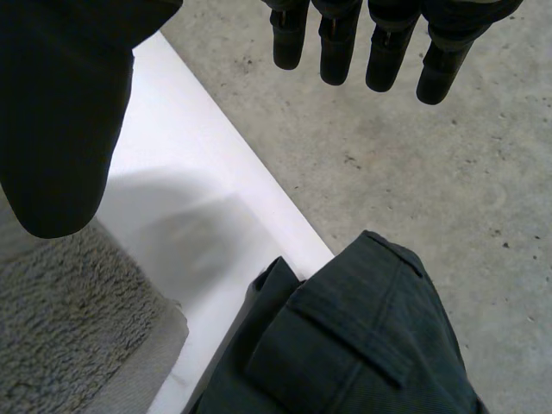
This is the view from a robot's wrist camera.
Measured from the camera, the closer of the point at column 284, row 169 and the point at column 98, row 344 is the point at column 98, row 344.
Measured from the camera, the closer of the point at column 324, row 397 and the point at column 290, row 248 is the point at column 324, row 397.
Measured from the camera, the closer of the dark garment @ column 363, row 346 and the point at column 509, row 306 is the dark garment @ column 363, row 346.
Measured from the camera, the closer of the point at column 133, row 368 and the point at column 246, row 97 is the point at column 133, row 368.
